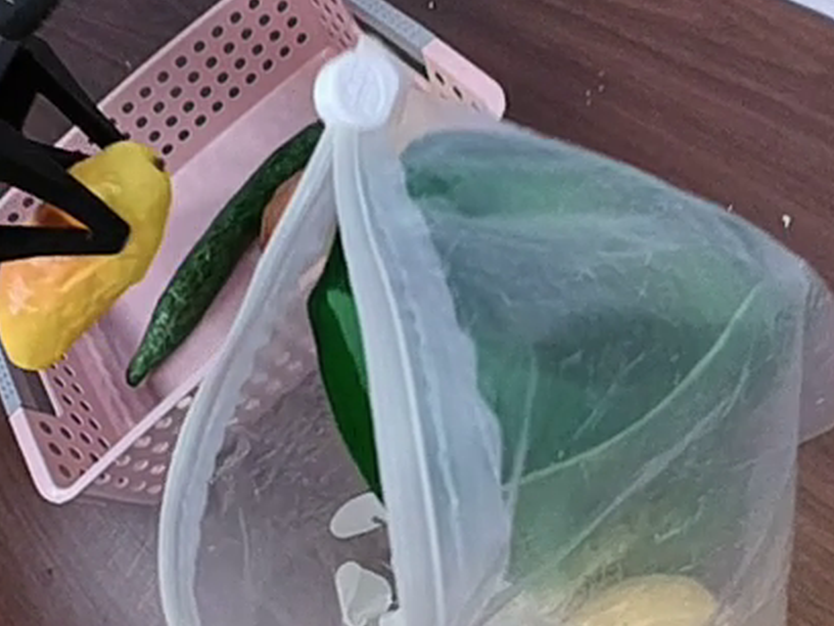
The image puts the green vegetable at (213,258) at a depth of 39.6 centimeters.
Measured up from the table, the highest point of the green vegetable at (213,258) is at 2.9 centimeters.
